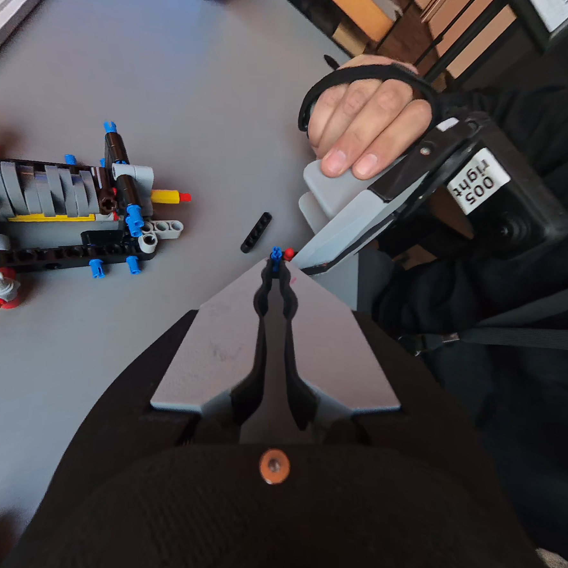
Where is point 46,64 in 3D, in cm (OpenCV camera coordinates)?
(-14.7, -13.5, 15.7)

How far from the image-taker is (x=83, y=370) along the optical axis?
0.111 meters

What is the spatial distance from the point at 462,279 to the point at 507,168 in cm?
14.1

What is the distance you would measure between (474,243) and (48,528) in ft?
1.250

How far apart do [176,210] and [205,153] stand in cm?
6.2

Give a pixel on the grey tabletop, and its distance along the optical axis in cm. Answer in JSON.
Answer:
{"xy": [203, 112], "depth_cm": 21.3}

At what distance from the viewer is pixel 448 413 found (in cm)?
6.3

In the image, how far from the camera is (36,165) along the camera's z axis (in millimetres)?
123

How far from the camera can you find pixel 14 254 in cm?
10.6

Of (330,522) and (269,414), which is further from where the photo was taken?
(269,414)

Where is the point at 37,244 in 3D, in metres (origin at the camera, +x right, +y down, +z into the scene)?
(-0.117, -0.019, 0.120)

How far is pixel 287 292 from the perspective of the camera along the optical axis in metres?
0.106

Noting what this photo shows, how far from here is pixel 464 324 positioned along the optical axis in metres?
0.269

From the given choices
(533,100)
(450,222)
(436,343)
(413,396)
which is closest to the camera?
(413,396)

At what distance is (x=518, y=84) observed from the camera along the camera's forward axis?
0.885 meters

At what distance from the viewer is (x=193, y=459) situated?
5.0cm

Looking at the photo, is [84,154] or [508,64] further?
[508,64]

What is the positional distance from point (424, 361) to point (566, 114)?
0.300 m
